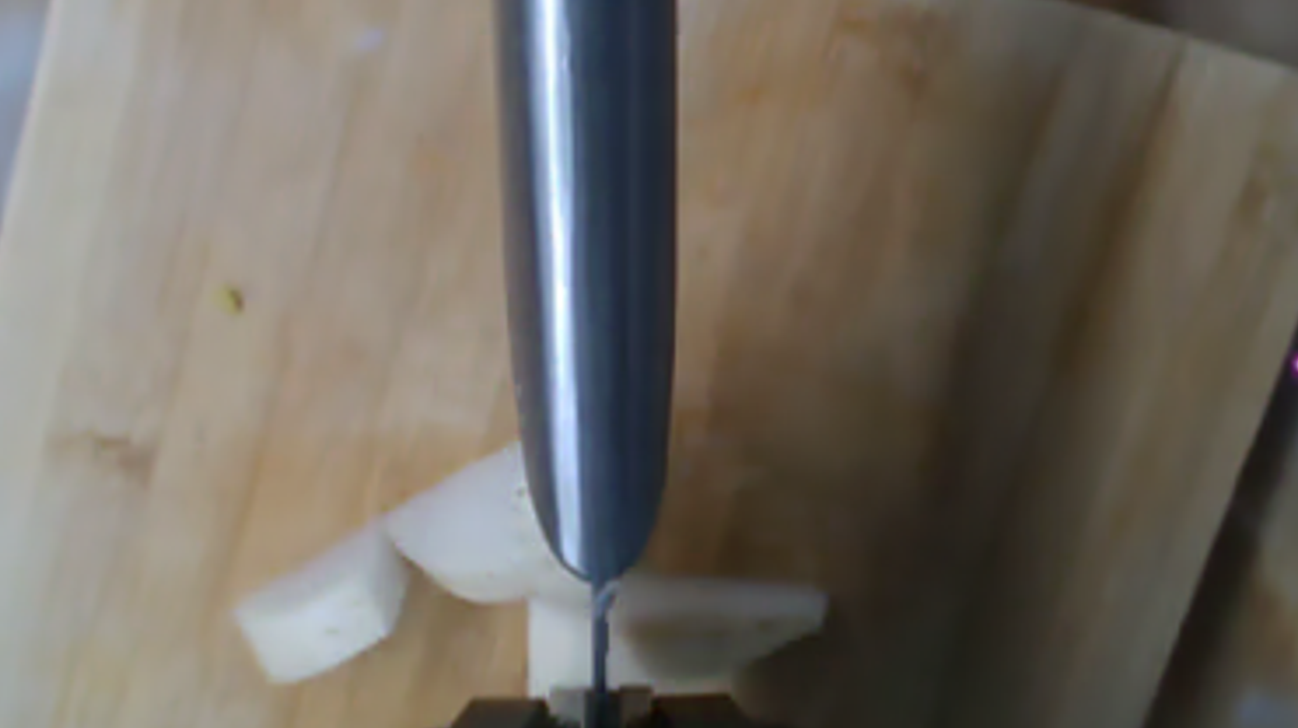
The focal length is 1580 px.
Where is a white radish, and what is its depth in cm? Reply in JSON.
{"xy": [320, 614], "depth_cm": 28.6}
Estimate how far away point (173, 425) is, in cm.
30.0
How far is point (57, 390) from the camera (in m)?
0.299
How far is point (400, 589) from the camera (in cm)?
29.2
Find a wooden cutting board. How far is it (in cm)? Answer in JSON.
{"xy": [1012, 190], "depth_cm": 28.8}
